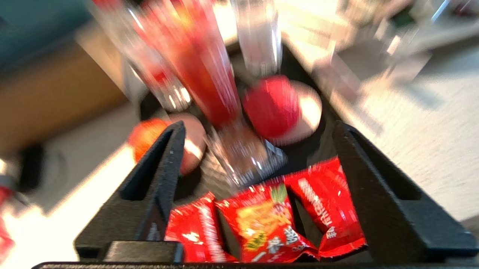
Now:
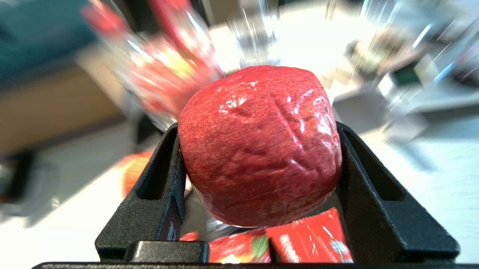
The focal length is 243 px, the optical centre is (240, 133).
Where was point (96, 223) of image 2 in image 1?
hidden
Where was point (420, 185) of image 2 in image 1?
[429, 120]
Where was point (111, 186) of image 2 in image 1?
[121, 167]
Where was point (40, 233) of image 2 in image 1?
[58, 219]
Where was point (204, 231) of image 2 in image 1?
[221, 191]
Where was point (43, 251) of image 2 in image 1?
[64, 235]
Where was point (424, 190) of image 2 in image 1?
[433, 124]
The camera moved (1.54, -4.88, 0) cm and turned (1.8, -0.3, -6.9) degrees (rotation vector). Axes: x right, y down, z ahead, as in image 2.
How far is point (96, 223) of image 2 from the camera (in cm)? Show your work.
Match in image 1: hidden, so can't triangulate
Depth ≈ 42.2 cm
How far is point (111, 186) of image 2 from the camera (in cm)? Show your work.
Match in image 1: (121, 167)
Lens distortion: small
Without the rotation = (121, 167) rotated by (-1.8, 0.3, 6.9) degrees = (118, 160)
Shift in y = 160 - 186 = -26 px
Pixels from centre = 160 - 133 = 27 px
Depth = (focal length * move down - pixels from centre * move ahead) / shift = (243 * (-4.88) - 27 * 0) / (-26) = (-1185.84 - 0) / (-26) = -1185.84 / (-26) = 45.6 cm
